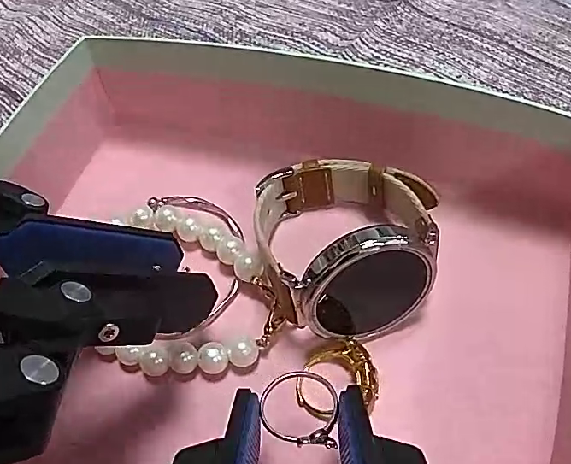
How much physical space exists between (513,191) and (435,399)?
7.9 centimetres

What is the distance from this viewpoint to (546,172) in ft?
0.534

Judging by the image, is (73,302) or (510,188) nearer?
(73,302)

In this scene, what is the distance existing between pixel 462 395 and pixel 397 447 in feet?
0.203

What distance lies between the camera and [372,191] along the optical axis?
0.179 meters

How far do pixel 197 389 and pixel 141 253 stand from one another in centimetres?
4.6

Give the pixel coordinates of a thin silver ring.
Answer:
[267, 415]

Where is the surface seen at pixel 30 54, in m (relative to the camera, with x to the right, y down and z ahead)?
(-0.141, -0.100, 0.254)

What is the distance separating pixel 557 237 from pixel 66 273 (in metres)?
0.162

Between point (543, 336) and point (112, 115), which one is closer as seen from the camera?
point (543, 336)

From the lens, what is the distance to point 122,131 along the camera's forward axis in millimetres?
216

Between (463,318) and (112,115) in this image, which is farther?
(112,115)

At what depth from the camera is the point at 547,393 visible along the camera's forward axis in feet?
0.470

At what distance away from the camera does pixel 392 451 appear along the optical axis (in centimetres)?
9.4

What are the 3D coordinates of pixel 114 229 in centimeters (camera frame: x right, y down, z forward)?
(-4.8, -0.1, 14.1)

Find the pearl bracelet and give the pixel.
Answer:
[209, 355]

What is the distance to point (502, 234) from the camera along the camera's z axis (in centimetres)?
17.8

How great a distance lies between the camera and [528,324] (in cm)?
15.8

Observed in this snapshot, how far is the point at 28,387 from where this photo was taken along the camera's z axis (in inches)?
2.89
